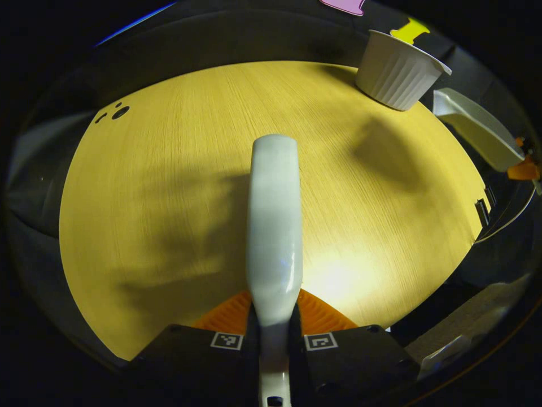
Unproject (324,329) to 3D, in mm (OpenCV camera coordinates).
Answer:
(28, 74, 69)

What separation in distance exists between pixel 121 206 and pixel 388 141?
40.0 cm

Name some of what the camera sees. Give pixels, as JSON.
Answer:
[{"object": "small white broom", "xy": [273, 226]}]

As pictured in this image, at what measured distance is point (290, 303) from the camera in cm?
8.0

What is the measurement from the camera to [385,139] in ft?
0.742

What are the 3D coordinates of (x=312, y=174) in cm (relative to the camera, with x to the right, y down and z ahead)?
(4.7, -3.8, 20.0)

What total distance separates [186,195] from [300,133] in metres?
0.162

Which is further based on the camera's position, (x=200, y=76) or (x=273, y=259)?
(x=200, y=76)

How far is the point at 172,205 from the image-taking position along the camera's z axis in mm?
181

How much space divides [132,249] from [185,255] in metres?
0.077

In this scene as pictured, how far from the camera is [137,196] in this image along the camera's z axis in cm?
18.1

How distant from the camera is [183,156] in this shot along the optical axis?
195 mm

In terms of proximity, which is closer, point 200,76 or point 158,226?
point 158,226

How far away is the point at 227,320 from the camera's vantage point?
78 mm

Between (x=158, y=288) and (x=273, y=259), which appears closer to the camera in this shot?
(x=273, y=259)

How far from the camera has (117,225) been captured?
16.9cm

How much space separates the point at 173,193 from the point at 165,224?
0.040 metres

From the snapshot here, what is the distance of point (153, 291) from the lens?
0.153 meters
